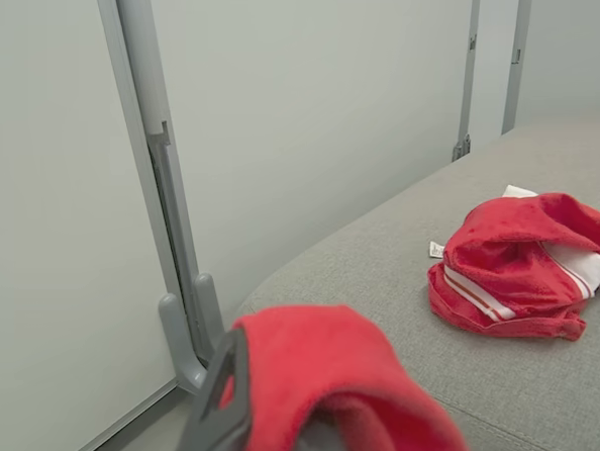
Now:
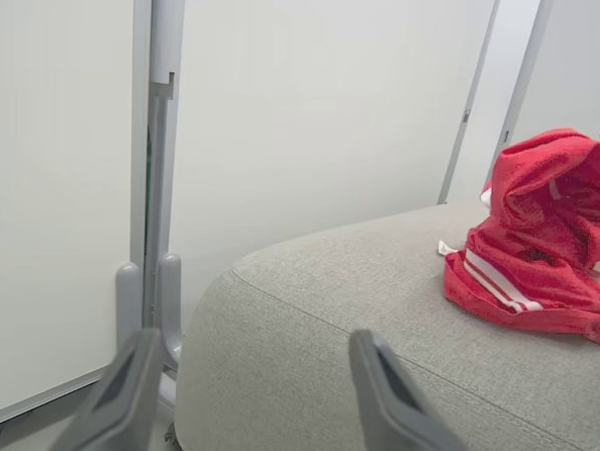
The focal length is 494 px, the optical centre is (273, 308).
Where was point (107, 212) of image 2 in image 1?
[137, 260]
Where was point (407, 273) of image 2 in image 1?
[399, 288]
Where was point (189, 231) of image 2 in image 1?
[213, 249]
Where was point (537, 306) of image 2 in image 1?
[509, 313]
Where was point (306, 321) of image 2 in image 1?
hidden
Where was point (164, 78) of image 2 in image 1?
[158, 128]
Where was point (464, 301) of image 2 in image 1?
[445, 316]
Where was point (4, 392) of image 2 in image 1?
[91, 426]
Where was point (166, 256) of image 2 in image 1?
[198, 277]
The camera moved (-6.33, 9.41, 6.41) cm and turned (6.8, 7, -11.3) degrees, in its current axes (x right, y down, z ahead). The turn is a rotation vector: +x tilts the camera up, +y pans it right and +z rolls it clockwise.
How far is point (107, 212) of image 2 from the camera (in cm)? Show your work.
Match in image 1: (137, 260)
Lens distortion: small
With the camera's turn undone = (137, 260) rotated by (-6.8, -7, 11.3) degrees = (78, 285)
Parallax in y = 285 - 212 = 73 px
Pixels from centre = 285 - 308 = -23 px
Depth = (focal length × move down - pixels from centre × move ahead) / parallax = (494 × 9.41 - (-23) × 6.41) / 73 = (4648.54 - (-147.43)) / 73 = 4795.97 / 73 = 65.7 cm
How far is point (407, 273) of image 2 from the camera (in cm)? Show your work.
Match in image 1: (399, 288)
Lens distortion: small
With the camera's turn undone = (399, 288) rotated by (-6.8, -7, 11.3) degrees = (333, 365)
Parallax in y = 365 - 273 = 92 px
Pixels from centre = 365 - 308 = 57 px
Depth = (focal length × move down - pixels from centre × move ahead) / parallax = (494 × 9.41 - 57 × 6.41) / 92 = (4648.54 - 365.37) / 92 = 4283.17 / 92 = 46.6 cm
